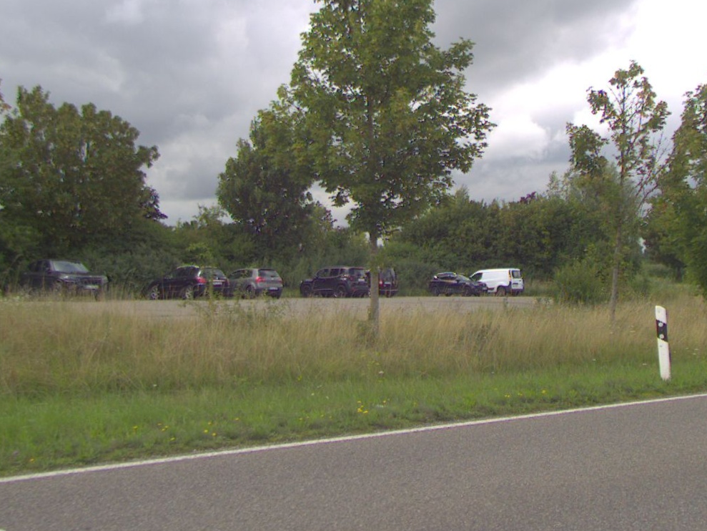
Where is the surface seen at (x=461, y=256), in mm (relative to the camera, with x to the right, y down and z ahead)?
(8480, -697, 55600)

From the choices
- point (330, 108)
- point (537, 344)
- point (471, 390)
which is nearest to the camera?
point (471, 390)

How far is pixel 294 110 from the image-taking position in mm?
12693

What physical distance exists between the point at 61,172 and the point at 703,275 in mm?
28852

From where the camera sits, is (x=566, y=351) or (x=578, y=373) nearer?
(x=578, y=373)

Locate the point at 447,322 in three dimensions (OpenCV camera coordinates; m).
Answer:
(1.85, 1.07, 13.80)

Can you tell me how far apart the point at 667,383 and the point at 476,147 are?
17.2 feet

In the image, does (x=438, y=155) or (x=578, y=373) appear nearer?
(x=578, y=373)

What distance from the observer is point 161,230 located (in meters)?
40.8

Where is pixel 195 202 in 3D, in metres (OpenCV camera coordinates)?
(-10.34, -3.96, 45.82)

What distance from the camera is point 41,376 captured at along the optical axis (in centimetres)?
808

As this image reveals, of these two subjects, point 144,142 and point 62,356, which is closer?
point 62,356

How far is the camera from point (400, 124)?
11.1 meters

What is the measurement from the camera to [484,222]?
57.3 metres

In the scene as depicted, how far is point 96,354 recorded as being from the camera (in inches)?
378

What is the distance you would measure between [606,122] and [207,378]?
1346 centimetres

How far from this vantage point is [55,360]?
28.2 feet

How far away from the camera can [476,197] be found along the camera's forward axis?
193 feet

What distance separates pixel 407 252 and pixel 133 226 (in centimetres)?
2402

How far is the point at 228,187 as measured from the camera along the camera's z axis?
152 ft

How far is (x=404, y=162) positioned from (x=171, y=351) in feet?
16.2

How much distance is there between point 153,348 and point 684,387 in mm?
6891

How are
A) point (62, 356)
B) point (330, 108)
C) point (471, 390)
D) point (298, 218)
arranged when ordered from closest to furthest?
point (471, 390) → point (62, 356) → point (330, 108) → point (298, 218)
